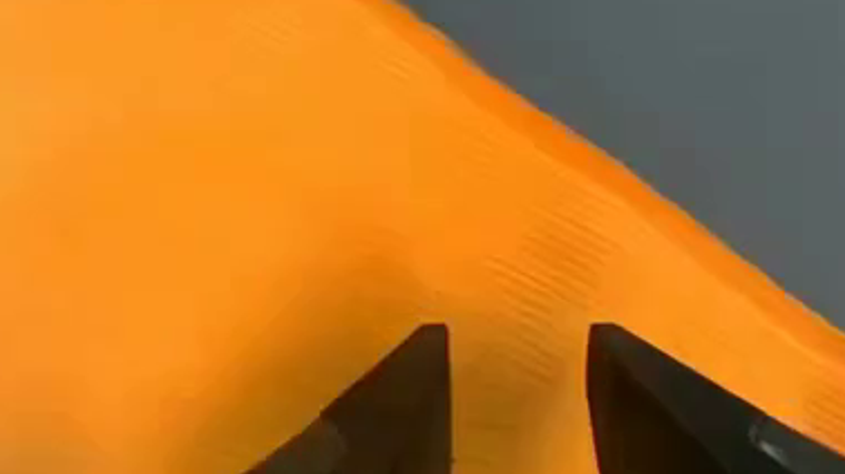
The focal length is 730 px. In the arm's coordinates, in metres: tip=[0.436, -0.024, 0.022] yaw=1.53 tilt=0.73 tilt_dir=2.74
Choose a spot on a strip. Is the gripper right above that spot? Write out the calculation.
Strip: pixel (510, 273)
Where the gripper would land: (481, 375)
Gap right in the picture ≈ 0.005 m
Gap up in the picture ≈ 0.018 m
Picture right, in the arm's axes = (cos(yaw), sin(yaw)) = (cos(1.53), sin(1.53)) = (0.041, 0.999)
Picture up, in the arm's axes = (-sin(yaw), cos(yaw)) = (-0.999, 0.041)
Move = gap right * picture right + gap up * picture up = 0.005 * (0.041, 0.999) + 0.018 * (-0.999, 0.041) = (-0.018, 0.006) m
Target = tip + move = (0.436, -0.024) + (-0.018, 0.006) = (0.418, -0.018) m
Length of the move = sqrt((-0.018)^2 + 0.006^2) = 0.019 m
Lined up (within 0.02 m)? 0.019 < 0.02, so yes
